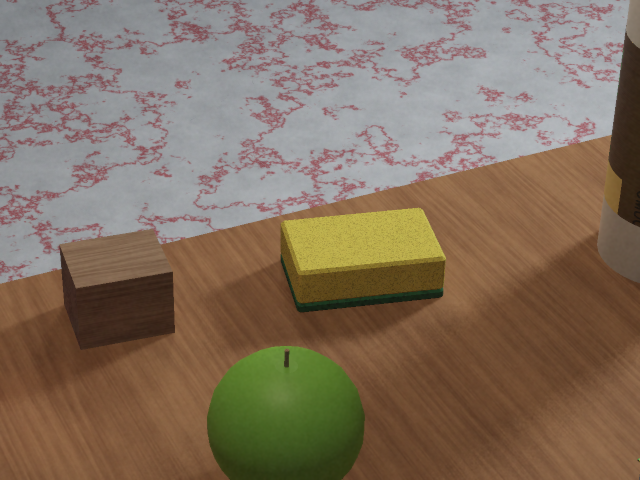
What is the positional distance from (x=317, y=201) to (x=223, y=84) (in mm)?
406

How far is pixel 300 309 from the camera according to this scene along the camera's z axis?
1.013 m

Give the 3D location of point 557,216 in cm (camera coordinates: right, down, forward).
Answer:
(15.8, -1.6, 111.1)

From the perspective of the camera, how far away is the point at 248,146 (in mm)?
2696

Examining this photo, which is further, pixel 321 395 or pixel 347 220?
pixel 347 220

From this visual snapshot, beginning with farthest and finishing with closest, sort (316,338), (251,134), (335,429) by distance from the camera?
(251,134)
(316,338)
(335,429)

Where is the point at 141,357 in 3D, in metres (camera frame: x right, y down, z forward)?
(-0.104, 0.069, 0.975)

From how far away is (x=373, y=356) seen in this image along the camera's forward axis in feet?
3.216

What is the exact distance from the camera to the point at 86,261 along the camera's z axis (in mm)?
978

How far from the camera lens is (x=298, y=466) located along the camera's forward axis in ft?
2.732

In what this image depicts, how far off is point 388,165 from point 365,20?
520 millimetres

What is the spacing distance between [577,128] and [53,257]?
909mm

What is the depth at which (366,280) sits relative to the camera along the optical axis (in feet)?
3.316

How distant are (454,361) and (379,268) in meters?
0.075

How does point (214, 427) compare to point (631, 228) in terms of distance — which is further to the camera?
point (631, 228)

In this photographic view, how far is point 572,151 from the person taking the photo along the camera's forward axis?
118.3cm

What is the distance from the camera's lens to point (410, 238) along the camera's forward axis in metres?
1.031

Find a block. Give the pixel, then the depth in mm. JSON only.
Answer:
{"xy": [117, 288], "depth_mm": 965}
